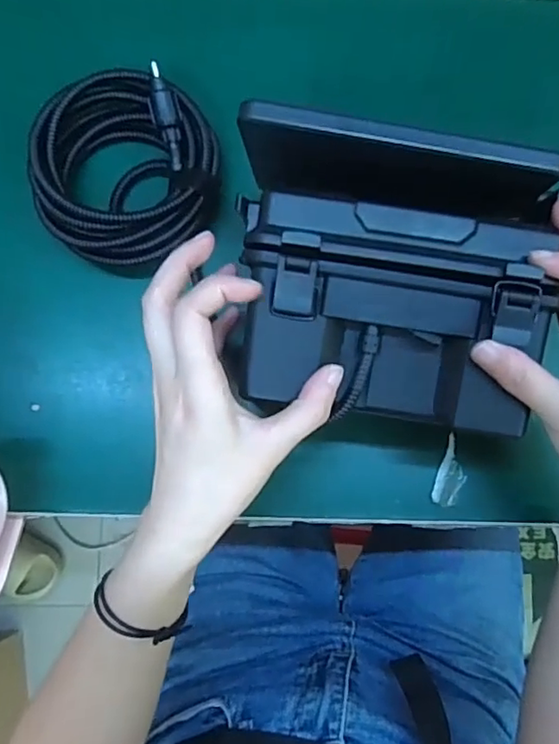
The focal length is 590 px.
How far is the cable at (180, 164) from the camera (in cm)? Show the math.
Edge pixels: (124, 68), (124, 275)
Real span ≈ 14.0 cm
Span in the image = 275 - 68 = 207 px
Distance = focal length * real span / span in the image = 590 * 14.0 / 207 = 39.9 cm
